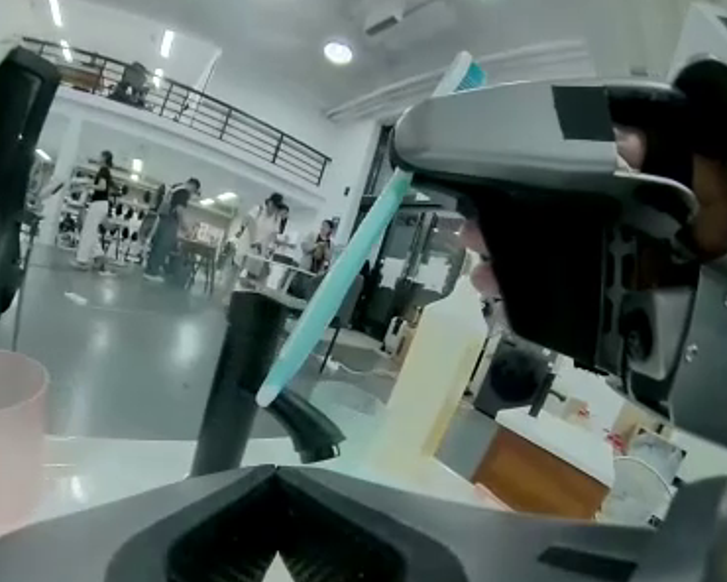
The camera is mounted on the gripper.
Range to the black tap at pixel (x=236, y=378)?
0.19 metres
Seen from the camera, which is farther off, the point at (x=376, y=315) or the point at (x=250, y=339)?
the point at (x=376, y=315)
Order the point at (x=354, y=128) and the point at (x=419, y=343) by distance to the camera: which is closest?
the point at (x=419, y=343)
